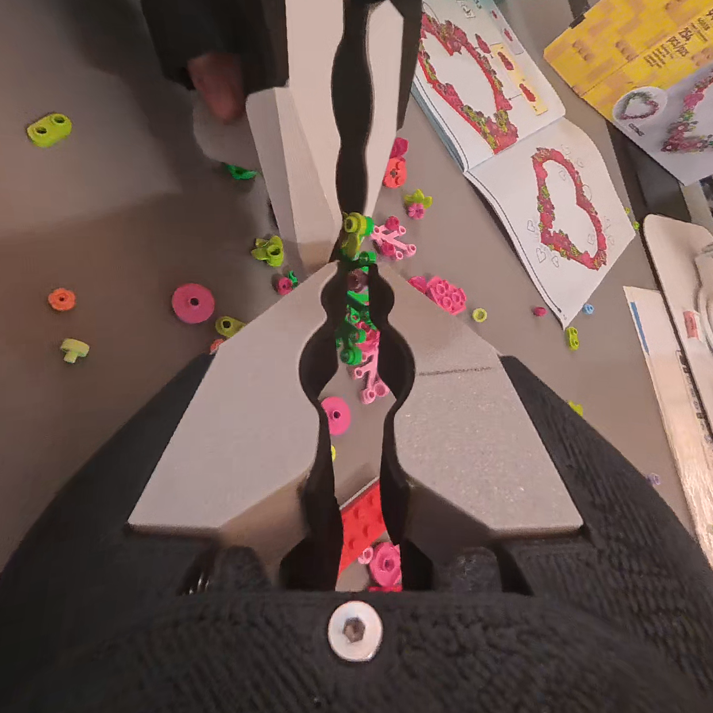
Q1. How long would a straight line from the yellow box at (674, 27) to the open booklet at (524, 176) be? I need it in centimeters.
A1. 19.0 centimetres

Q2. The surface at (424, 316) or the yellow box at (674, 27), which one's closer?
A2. the surface at (424, 316)

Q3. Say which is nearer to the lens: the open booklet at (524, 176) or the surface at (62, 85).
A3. the surface at (62, 85)

